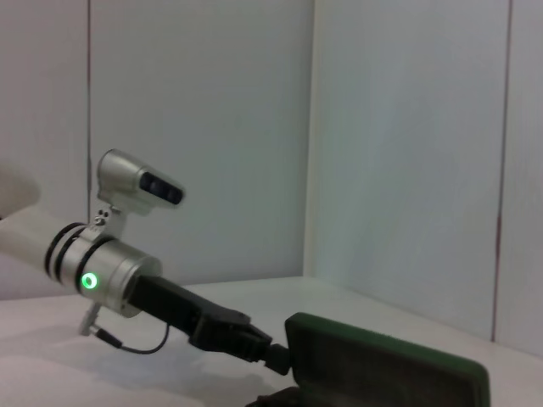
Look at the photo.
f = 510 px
camera to point <495, 102> distance pls
Measure in cm. Number only. 59.3
the depth at point <43, 321>? Measure in cm. Number only. 63.5
Report the depth value at point <523, 331>. Measure in cm. Number only. 57.2
